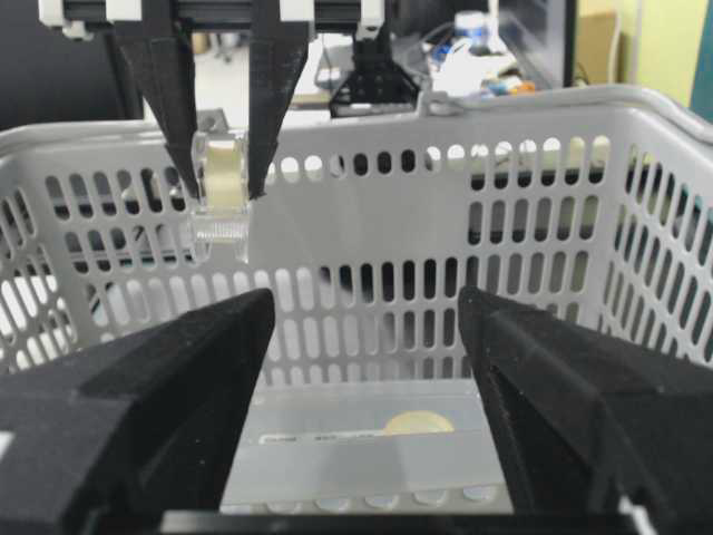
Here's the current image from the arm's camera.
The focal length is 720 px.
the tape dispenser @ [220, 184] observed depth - 11 in.
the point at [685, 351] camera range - 14 in.
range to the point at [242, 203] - 11 in.
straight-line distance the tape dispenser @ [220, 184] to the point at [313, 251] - 7 in.
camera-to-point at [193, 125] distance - 11 in.
